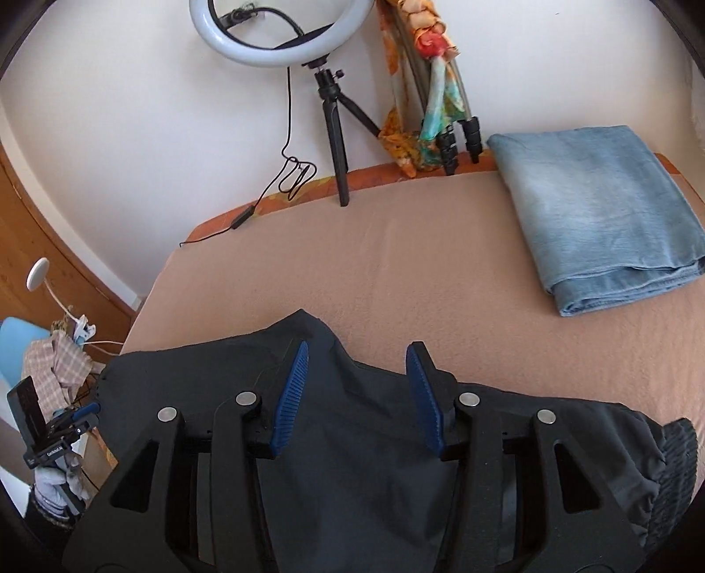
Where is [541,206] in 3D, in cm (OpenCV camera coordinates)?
(19.0, -7.5, 22.1)

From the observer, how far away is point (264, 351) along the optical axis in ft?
0.882

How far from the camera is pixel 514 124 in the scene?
12.25 inches

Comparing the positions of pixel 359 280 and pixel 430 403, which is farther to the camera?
pixel 359 280

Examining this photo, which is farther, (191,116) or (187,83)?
(191,116)

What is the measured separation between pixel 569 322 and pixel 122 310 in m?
2.054

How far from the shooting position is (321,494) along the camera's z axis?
0.534 ft

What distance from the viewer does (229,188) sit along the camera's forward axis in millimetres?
548

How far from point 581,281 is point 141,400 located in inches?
21.93

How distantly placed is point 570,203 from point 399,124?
257mm

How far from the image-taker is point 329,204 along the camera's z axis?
423 mm

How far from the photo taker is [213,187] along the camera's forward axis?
554 millimetres

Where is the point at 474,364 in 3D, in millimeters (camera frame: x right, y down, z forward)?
(96, 67, 196)

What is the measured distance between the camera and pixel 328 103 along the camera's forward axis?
325mm

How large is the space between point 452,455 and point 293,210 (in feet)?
1.488

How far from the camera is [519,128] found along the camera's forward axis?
1.024 feet

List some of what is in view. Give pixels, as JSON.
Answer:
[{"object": "elastic waistband", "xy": [679, 454]}]

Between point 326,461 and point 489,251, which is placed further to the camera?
point 489,251
